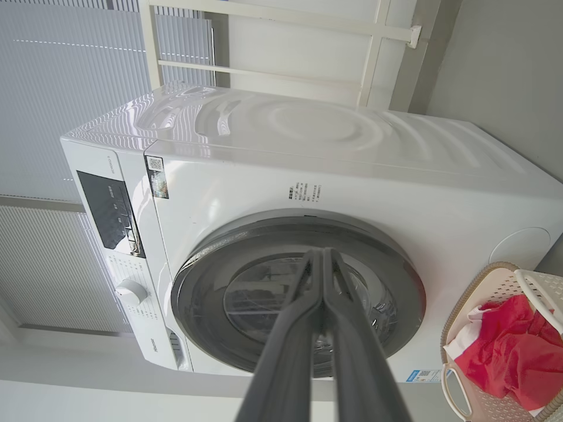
Tell me the distance between the point at column 370, row 63 and the point at column 339, row 18.
[A] 7.7 in
[B] 14.3 in
[C] 2.3 in
[D] 4.2 in
=> A
Out of the point at column 184, row 69 and the point at column 423, row 102, which one is the farther away?
[A] the point at column 184, row 69
[B] the point at column 423, row 102
=> A
Between the point at column 370, row 63 and the point at column 264, row 221, which is at greater depth?
[A] the point at column 264, row 221
[B] the point at column 370, row 63
=> B
Is the point at column 83, row 108 or the point at column 282, row 230 the nearer one?
[A] the point at column 83, row 108
[B] the point at column 282, row 230
=> B
The point at column 339, row 18 is how far from the camera?
[A] 26.9 in
[B] 44.3 in
=> B
how far apart the point at column 423, row 102 and the point at column 264, row 221
[A] 38.0 in
[B] 128.7 in
[C] 69.9 in
=> A
